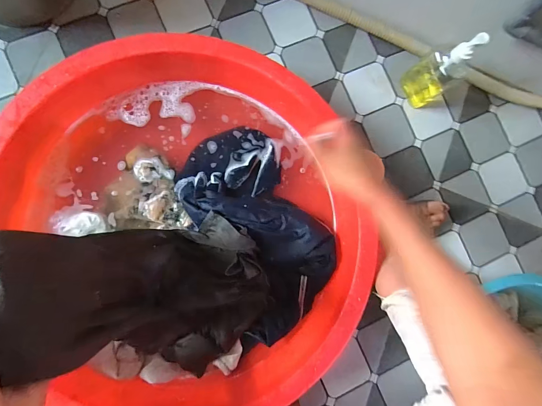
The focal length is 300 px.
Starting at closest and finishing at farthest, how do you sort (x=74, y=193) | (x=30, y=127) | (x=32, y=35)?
(x=30, y=127)
(x=74, y=193)
(x=32, y=35)

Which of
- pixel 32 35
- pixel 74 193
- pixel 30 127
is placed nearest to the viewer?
pixel 30 127

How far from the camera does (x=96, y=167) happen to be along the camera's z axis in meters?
0.566

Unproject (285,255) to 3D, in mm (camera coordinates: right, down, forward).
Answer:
(27, 98, 565)

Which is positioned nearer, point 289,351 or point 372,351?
point 289,351

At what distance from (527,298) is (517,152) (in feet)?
1.143

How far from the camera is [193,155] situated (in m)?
0.590

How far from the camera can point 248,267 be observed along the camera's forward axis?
543 millimetres

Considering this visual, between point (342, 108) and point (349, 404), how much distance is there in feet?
2.129

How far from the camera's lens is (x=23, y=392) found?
0.214 metres

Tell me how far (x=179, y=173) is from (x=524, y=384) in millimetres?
548

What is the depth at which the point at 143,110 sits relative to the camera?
0.580 m

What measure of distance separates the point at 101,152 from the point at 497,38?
2.952ft

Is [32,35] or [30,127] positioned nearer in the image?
[30,127]

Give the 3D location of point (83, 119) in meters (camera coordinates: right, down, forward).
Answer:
(-0.345, -0.154, 0.560)

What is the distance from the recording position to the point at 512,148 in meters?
0.741

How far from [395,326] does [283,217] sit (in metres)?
0.255

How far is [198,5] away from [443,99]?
0.590 meters

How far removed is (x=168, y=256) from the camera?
1.713 feet

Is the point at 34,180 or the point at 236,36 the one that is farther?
the point at 236,36

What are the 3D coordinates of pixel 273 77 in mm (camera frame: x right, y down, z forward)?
(5, -218, 532)

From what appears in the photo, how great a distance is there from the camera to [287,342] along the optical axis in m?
0.574

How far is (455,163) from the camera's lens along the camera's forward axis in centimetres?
73.1
